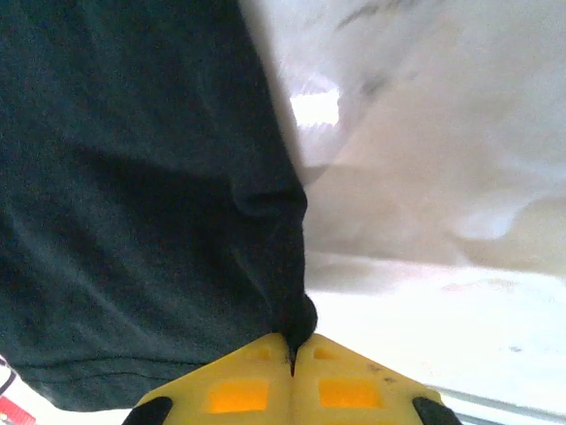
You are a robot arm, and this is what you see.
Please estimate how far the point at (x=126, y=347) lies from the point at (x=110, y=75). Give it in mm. Around 122 millimeters
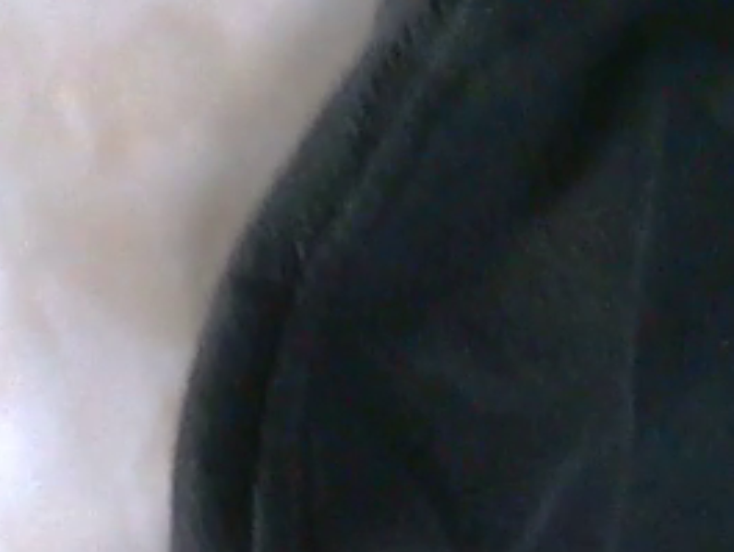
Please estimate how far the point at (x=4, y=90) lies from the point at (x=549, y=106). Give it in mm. Around 70 millimeters
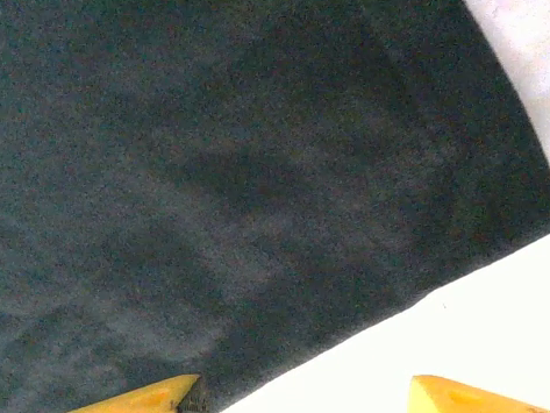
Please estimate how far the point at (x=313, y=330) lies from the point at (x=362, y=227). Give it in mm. Around 40 millimeters
